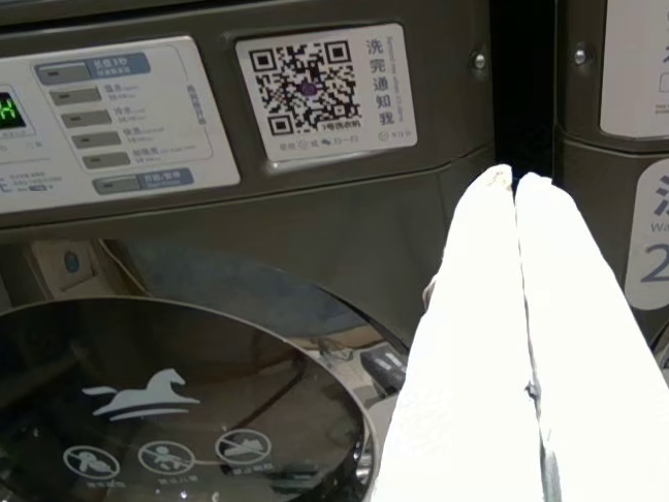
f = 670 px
measured depth of the spot at x=437, y=93	430mm
Euclidean the spot at x=658, y=234–the spot at x=41, y=134	423mm
the spot at x=41, y=134 observed depth	447mm
the spot at x=85, y=300–the spot at x=88, y=122 distance	181mm
the spot at x=20, y=358 range from camera	632mm
